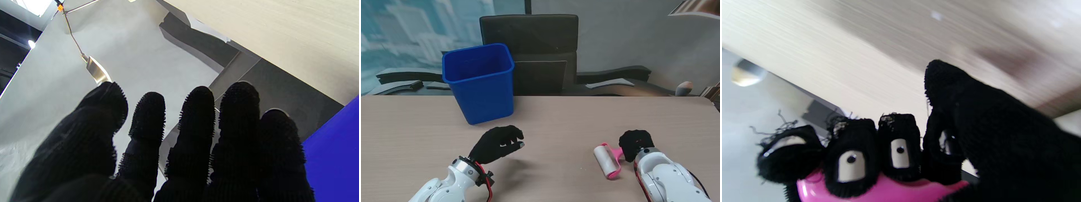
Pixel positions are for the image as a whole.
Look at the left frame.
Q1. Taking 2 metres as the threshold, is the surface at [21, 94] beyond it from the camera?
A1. No.

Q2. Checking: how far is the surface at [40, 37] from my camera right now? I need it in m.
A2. About 0.912 metres.

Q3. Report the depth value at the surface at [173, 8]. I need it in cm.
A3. About 75.7 centimetres.

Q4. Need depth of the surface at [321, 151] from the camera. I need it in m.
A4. About 0.261 metres.

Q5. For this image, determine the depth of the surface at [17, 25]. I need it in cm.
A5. About 509.6 centimetres.

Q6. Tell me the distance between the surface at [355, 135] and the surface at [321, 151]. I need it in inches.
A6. About 1.5 inches.

